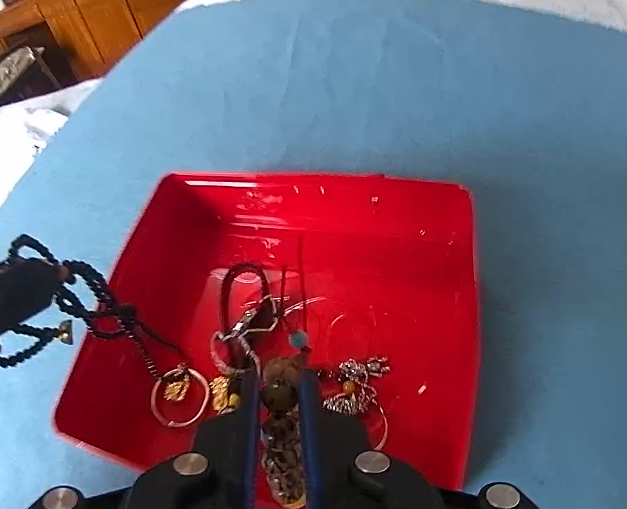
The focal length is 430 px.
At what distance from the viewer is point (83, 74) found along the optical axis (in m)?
2.22

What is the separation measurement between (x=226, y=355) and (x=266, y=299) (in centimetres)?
5.0

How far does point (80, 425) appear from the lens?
235 mm

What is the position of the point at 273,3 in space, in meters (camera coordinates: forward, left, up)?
(0.679, 0.064, 0.462)

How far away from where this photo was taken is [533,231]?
32.7 cm

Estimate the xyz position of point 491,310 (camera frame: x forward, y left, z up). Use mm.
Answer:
(292, -132, -40)

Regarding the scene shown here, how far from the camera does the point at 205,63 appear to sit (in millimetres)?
566

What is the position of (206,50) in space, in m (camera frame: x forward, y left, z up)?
(0.592, 0.160, 0.319)

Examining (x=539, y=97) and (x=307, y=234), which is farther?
(x=539, y=97)

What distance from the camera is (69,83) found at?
7.096 feet

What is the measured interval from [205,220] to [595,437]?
35.7cm

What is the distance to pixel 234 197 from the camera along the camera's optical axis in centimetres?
34.0

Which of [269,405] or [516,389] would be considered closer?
[269,405]

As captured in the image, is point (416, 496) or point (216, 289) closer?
point (416, 496)

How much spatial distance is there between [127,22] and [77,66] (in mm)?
553

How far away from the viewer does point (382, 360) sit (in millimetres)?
280

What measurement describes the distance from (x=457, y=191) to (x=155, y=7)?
2.16 metres

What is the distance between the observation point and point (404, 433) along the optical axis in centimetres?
25.1

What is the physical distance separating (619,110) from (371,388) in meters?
0.47

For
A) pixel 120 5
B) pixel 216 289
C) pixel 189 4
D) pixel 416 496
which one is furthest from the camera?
pixel 120 5

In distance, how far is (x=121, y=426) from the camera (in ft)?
0.88

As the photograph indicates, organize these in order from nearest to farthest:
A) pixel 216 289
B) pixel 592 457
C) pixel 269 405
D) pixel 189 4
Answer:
pixel 269 405, pixel 592 457, pixel 216 289, pixel 189 4

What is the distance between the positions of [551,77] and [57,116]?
1323 mm
